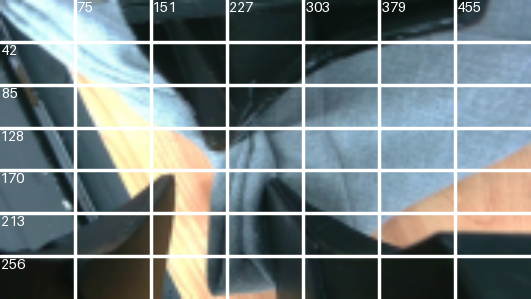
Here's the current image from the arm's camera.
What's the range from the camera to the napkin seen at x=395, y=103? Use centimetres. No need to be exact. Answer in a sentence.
I'd say 16 cm.
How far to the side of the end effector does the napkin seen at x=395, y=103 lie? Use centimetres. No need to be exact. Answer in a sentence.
That's 8 cm right.
